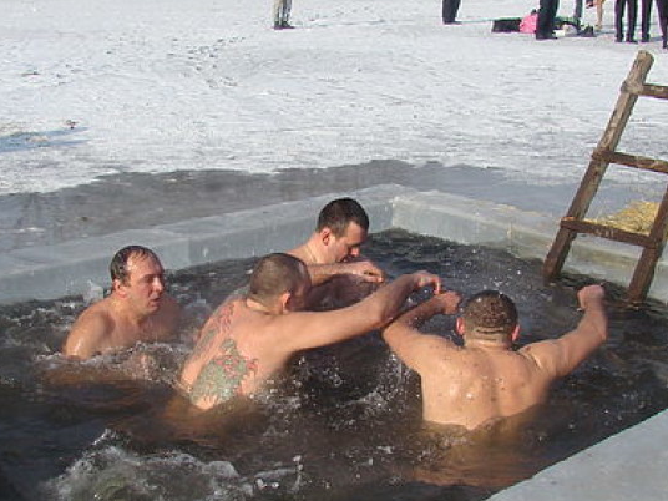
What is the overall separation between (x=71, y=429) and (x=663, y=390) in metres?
2.65

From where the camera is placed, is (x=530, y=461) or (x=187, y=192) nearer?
(x=530, y=461)

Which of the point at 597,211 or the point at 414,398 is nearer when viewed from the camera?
the point at 414,398

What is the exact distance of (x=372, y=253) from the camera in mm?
7006

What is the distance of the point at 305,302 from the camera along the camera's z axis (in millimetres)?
5082

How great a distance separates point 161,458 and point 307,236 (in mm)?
2864

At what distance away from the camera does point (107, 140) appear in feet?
33.5

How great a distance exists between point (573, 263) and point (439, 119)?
5297 mm

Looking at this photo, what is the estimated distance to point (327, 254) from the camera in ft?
18.2

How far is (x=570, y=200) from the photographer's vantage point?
8.29 metres

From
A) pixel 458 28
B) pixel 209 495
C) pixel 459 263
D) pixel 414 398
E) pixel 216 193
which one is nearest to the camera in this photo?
pixel 209 495

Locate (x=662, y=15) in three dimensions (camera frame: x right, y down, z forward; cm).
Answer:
(536, -384, 1820)

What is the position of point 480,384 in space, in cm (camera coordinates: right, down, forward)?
(57, 52, 434)

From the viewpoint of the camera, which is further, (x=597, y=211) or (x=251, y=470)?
(x=597, y=211)

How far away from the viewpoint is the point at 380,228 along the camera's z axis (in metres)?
7.42

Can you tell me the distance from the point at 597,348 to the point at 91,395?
228 cm

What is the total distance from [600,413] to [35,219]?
4.18m

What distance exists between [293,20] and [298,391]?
18.2 meters

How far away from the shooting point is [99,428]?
463cm

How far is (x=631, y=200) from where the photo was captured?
327 inches

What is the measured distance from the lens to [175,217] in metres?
7.59

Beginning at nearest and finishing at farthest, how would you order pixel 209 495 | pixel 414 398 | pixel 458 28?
pixel 209 495 → pixel 414 398 → pixel 458 28

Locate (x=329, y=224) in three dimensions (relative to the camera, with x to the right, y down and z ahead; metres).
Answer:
(-0.02, -0.13, 5.52)
